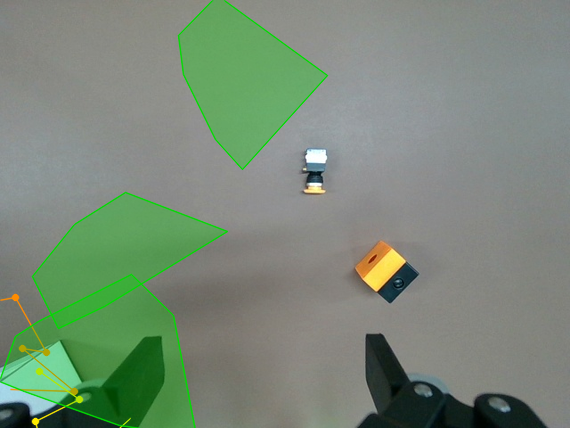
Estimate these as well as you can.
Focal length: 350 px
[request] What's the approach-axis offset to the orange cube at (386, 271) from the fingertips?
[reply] Close to 0.397 metres.
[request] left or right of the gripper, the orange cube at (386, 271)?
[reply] Right for the orange cube at (386, 271).
